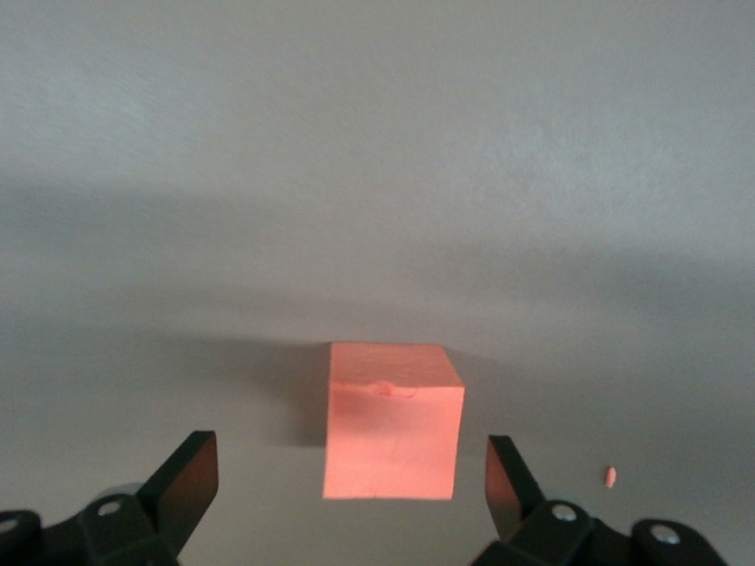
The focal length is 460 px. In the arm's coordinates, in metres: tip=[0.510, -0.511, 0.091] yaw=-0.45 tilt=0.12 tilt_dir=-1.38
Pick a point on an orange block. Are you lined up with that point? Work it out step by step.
Orange block: pixel (396, 394)
Where the gripper would land: (351, 411)
Error right in the picture ≈ 0.021 m
Error up in the picture ≈ 0.007 m
Picture right, in the arm's axes = (cos(yaw), sin(yaw)) = (cos(-0.45), sin(-0.45)) = (0.900, -0.435)
Picture up, in the arm's axes = (-sin(yaw), cos(yaw)) = (0.435, 0.900)
Move = error right × picture right + error up × picture up = 0.021 × (0.900, -0.435) + 0.007 × (0.435, 0.900) = (0.022, -0.003) m
New position = tip + move = (0.510, -0.511) + (0.022, -0.003) = (0.532, -0.514) m
Distance to move = √(0.022² + (-0.003)²) = 0.022 m
Lined up (within 0.02 m)? 0.022 ≥ 0.02, so no
